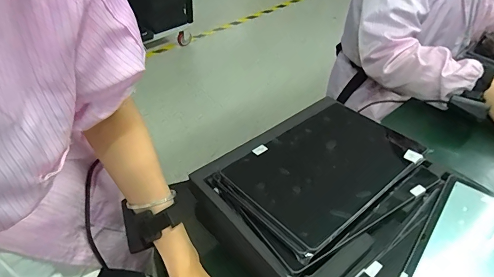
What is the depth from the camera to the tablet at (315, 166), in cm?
48.6
